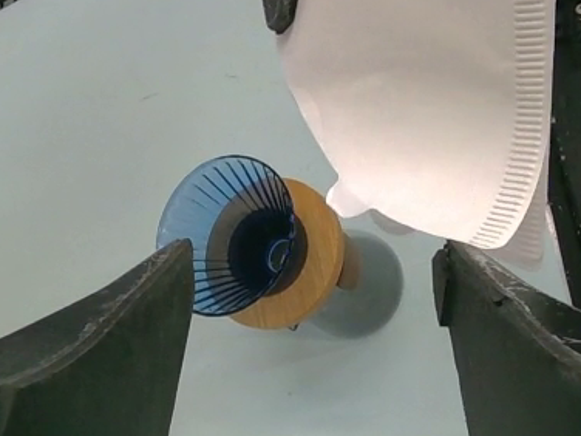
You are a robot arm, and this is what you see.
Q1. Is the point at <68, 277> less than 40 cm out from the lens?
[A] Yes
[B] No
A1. B

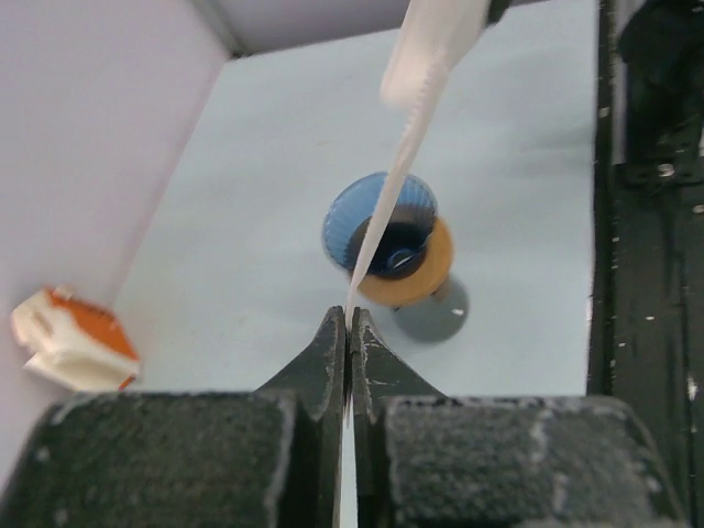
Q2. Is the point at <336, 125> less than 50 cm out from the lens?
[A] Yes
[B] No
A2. B

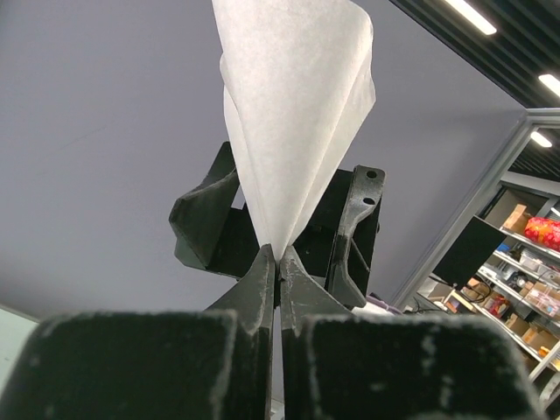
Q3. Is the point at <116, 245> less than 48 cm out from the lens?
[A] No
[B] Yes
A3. A

